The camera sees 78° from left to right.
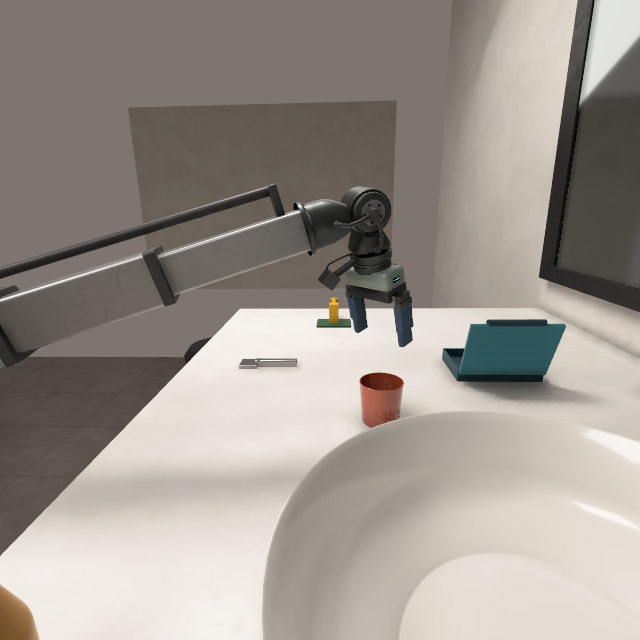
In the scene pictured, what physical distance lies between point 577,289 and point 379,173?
511.4 centimetres

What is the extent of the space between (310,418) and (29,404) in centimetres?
276.7

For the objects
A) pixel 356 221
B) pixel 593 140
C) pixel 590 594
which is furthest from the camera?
pixel 593 140

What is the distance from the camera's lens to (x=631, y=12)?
945 mm

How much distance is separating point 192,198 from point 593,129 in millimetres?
5804

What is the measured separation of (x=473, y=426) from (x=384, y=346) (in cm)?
58.9

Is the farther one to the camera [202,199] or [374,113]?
[202,199]

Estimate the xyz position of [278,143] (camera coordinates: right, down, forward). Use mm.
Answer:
(-611, -2598, 5763)

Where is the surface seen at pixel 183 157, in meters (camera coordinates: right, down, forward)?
(-2.048, -2.438, 5.874)

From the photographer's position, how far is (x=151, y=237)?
622.5 cm

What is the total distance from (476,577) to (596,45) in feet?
4.459

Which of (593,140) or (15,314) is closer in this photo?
(15,314)

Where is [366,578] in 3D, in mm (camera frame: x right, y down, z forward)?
(44, 244, 370)

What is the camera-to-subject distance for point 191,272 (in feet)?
1.811

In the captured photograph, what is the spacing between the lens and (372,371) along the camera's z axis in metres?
0.903

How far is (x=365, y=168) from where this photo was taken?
5805mm

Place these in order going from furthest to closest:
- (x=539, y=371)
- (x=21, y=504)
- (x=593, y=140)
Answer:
(x=21, y=504) > (x=593, y=140) > (x=539, y=371)

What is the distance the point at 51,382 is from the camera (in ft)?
9.759

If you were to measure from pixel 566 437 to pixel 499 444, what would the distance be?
0.237ft

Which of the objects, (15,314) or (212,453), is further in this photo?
(212,453)

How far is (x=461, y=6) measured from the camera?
7.648ft

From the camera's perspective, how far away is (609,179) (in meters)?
1.023

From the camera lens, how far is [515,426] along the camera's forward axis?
1.547 ft
